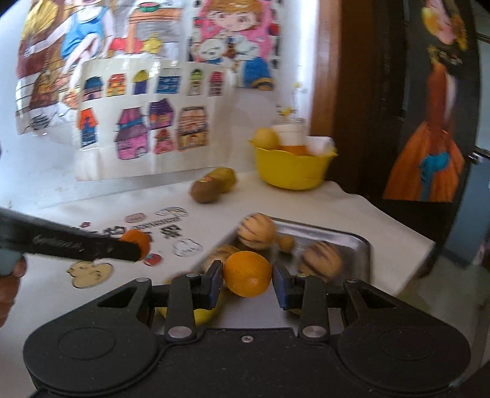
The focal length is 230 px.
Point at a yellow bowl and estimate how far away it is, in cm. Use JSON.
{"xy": [281, 169], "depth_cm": 48.3}
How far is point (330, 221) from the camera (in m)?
0.41
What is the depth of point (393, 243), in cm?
35.1
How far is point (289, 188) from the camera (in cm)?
51.4
